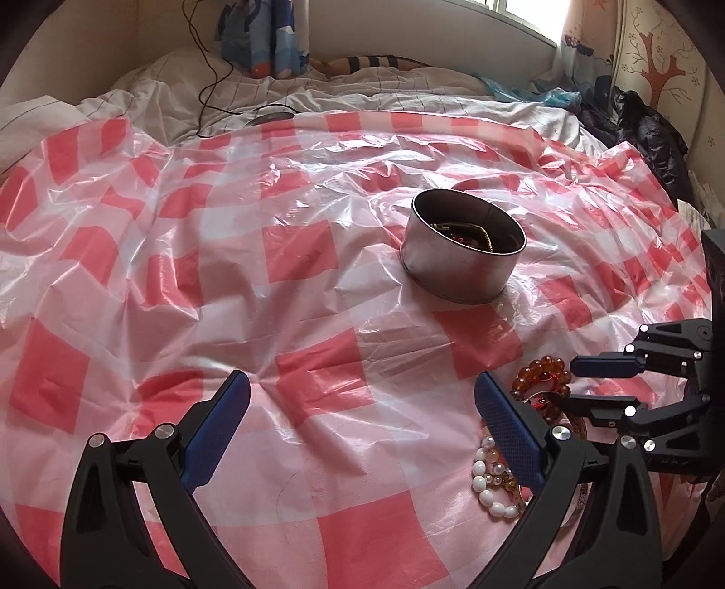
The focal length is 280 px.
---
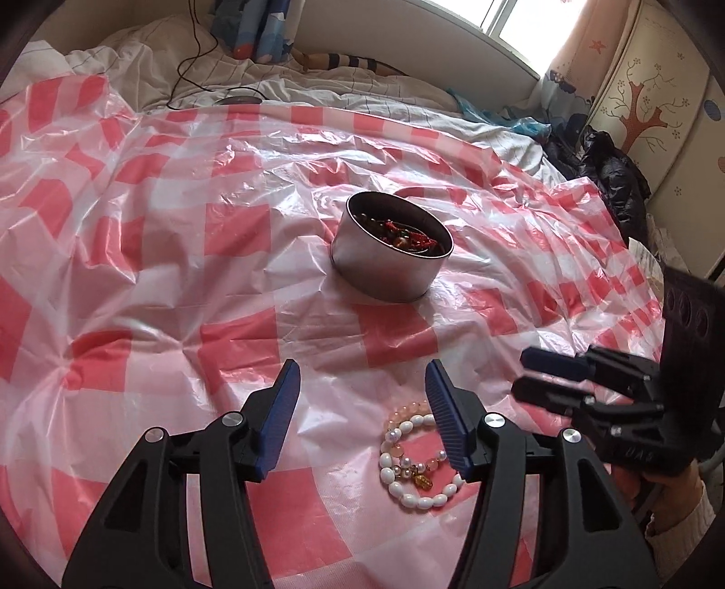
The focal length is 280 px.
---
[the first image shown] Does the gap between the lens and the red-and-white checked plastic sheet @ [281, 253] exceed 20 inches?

nope

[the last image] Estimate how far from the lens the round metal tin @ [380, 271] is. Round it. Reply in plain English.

The round metal tin @ [380, 271] sits 8 inches from the camera.

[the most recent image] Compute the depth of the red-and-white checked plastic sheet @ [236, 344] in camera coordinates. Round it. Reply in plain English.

The camera's distance to the red-and-white checked plastic sheet @ [236, 344] comes out to 6 inches.

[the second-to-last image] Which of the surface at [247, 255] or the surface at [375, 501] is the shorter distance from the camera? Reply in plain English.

Comparing the surface at [247, 255] with the surface at [375, 501], the nearer to the camera is the surface at [375, 501].

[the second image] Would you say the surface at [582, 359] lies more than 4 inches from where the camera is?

yep

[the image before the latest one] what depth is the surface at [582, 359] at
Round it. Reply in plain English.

The distance between the lens and the surface at [582, 359] is 6 inches.

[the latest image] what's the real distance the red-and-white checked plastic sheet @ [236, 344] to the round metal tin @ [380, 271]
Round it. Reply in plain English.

Measured in 3D, the distance from the red-and-white checked plastic sheet @ [236, 344] to the round metal tin @ [380, 271] is 5 inches.

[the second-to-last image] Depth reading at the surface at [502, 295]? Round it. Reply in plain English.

By my estimate, the surface at [502, 295] is 8 inches from the camera.

